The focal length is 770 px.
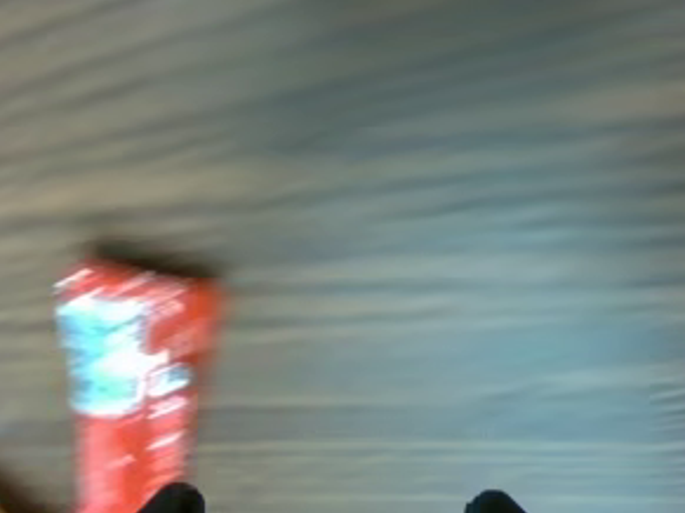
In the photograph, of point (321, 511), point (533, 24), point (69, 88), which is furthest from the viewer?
point (321, 511)

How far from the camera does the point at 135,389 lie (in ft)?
0.601

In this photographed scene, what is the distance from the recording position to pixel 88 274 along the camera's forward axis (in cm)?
16.6

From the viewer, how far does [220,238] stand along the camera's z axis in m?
0.167

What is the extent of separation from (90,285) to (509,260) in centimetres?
9.0

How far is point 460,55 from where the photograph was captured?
0.135 metres

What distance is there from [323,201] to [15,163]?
68mm

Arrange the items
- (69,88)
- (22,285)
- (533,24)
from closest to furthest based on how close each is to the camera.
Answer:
(533,24)
(69,88)
(22,285)

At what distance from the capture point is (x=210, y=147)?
0.506ft

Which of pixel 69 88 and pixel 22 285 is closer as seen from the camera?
pixel 69 88

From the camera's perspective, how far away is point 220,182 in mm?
159

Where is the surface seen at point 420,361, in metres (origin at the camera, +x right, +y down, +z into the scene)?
(0.018, 0.024, 0.178)

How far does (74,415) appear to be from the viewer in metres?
0.210

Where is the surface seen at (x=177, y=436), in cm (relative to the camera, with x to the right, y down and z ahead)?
(-4.2, 4.6, 19.6)

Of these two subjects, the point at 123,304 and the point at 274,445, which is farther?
the point at 274,445

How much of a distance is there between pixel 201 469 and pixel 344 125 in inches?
4.57

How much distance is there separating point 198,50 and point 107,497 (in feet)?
0.431

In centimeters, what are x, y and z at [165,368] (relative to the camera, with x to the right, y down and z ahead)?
(-4.2, 2.6, 18.1)

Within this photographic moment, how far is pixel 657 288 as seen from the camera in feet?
0.513

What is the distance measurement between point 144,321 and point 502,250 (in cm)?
8.0

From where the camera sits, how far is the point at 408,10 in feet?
0.433

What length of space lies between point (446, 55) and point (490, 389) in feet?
0.269

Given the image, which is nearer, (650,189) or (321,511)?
(650,189)
